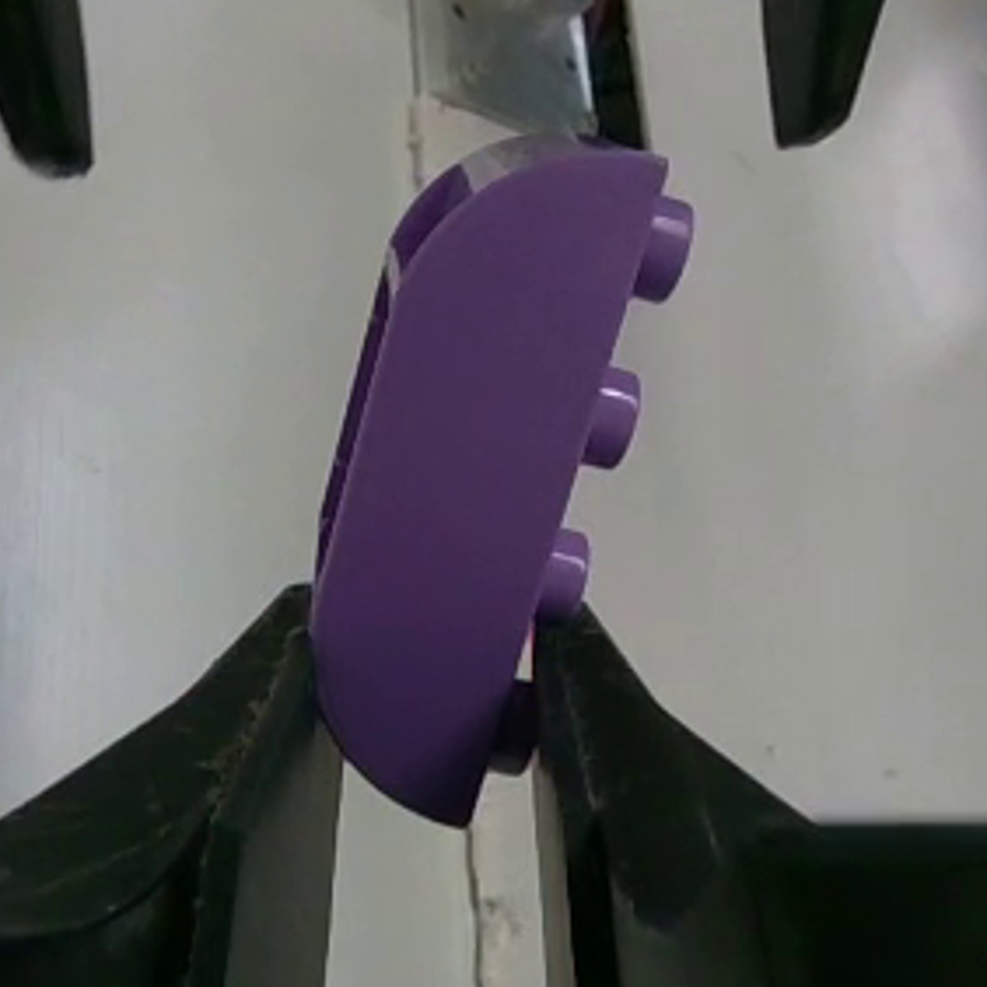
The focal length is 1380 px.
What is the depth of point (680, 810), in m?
0.087
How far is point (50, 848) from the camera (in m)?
0.081
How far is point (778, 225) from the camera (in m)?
0.643
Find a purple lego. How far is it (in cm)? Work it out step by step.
Position in the image: (491, 390)
Edge pixels: (379, 785), (571, 141)
Size in the image = sqrt((571 - 379)**2 + (785 - 141)**2) = 672 px
Physical size ~ 6.1 cm
Depth = focal length * physical size / size in the image = 1380 * 6.1 / 672 = 12.5 cm
